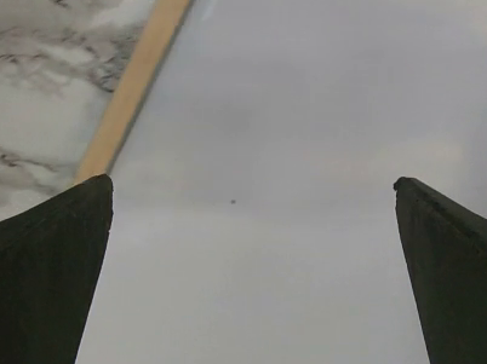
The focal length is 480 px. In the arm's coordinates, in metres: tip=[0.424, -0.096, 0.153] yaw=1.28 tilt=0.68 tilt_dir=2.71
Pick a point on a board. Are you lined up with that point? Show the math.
Board: at (374, 38)
Going straight down, the gripper lands at: (238, 117)
Error right in the image: about 0.077 m
Error up in the image: about 0.044 m
Image right, in the arm's axes = (cos(yaw), sin(yaw)) = (cos(1.28), sin(1.28)) = (0.287, 0.958)
Image up, in the arm's axes = (-sin(yaw), cos(yaw)) = (-0.958, 0.287)
Move = error right * image right + error up * image up = 0.077 * (0.287, 0.958) + 0.044 * (-0.958, 0.287) = (-0.020, 0.086) m
New position = tip + move = (0.424, -0.096) + (-0.020, 0.086) = (0.404, -0.010) m
Distance to move = sqrt((-0.020)^2 + 0.086^2) = 0.088 m
Lined up (within 0.02 m)? 0.088 >= 0.02, so no
